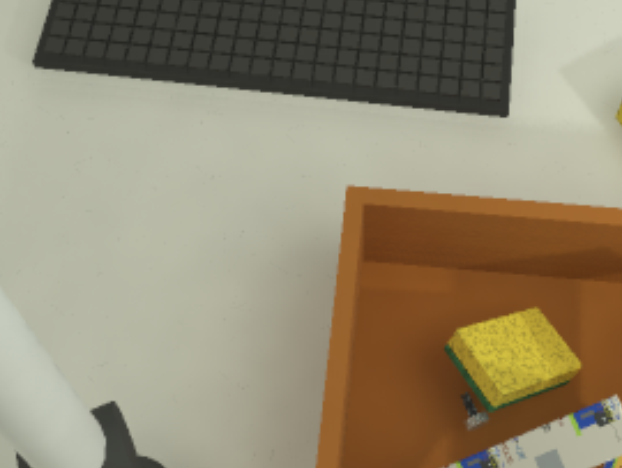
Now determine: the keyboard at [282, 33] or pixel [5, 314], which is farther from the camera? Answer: The keyboard at [282, 33].
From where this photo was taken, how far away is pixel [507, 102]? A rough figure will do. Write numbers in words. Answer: Ninety-five centimetres.
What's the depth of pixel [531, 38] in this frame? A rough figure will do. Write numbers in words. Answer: Ninety-nine centimetres.
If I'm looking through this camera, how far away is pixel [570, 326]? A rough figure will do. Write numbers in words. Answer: Eighty-eight centimetres.
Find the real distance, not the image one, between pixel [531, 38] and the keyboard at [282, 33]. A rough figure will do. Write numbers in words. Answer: Twenty-three centimetres.
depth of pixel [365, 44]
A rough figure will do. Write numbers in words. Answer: Ninety-eight centimetres.
